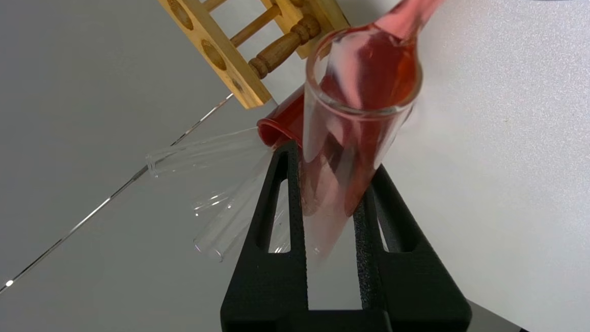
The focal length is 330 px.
- distance from camera to the spot at pixel <158, 71> (inches)? A rough figure will do. Return JSON.
- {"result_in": 15}
- Which lies at a shorter distance from the camera: the spot at pixel <538, 160> or the spot at pixel <455, 218>? Return JSON.
- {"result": "spot at pixel <538, 160>"}
- Which has the larger depth value, the spot at pixel <114, 214> or the spot at pixel <444, 24>? Return JSON.
- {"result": "spot at pixel <114, 214>"}
- Please report the distance between the lens and the spot at pixel <303, 40>. Give it in inches. A rough figure will do. Return JSON.
- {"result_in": 9}
- In this photo, does the spot at pixel <163, 172> lie less than 30 inches from the point the shot was taken from? Return JSON.
- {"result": true}
